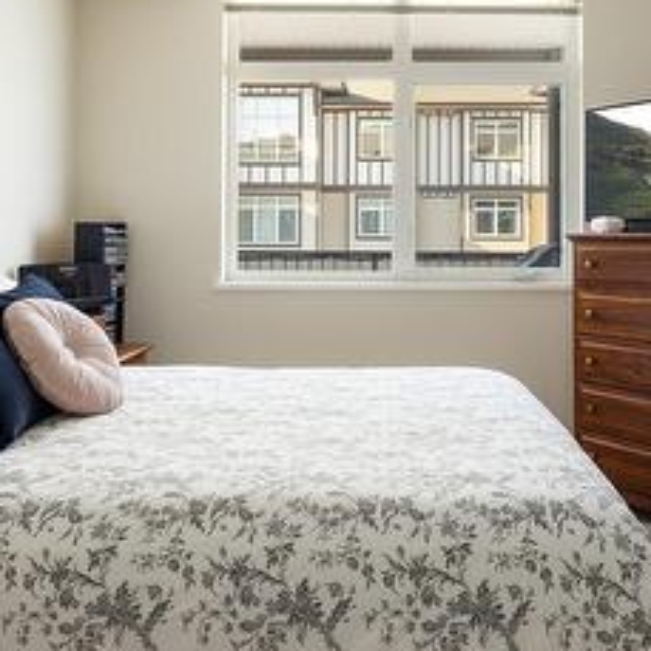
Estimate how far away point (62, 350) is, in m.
1.820
